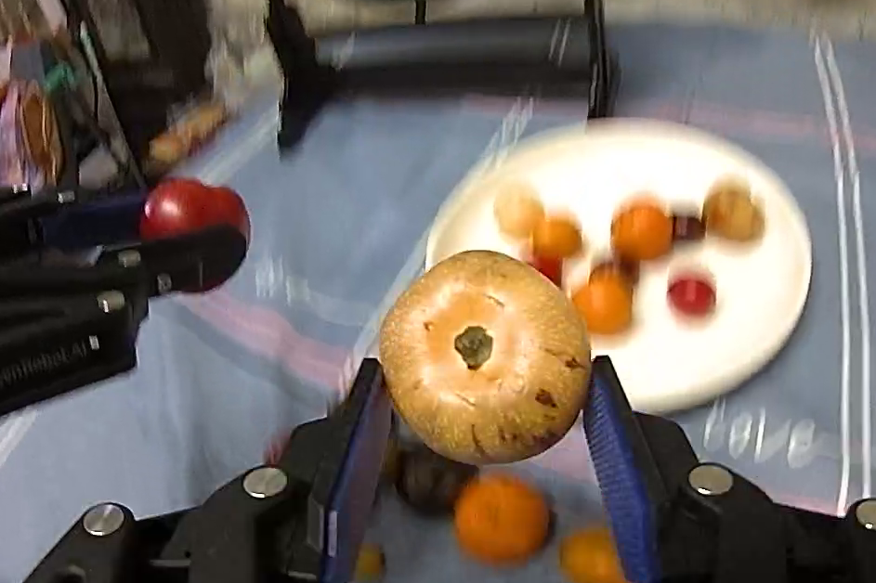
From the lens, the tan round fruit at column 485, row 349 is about 0.108 m away.
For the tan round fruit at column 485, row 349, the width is 0.041 m.
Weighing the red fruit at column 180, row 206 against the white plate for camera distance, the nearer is the red fruit.
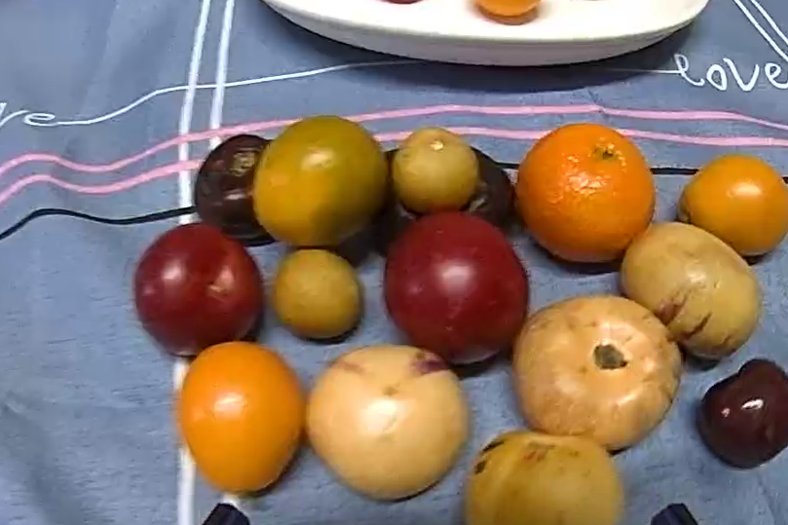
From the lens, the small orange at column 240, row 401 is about 0.140 m away.
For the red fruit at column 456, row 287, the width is 0.038 m.
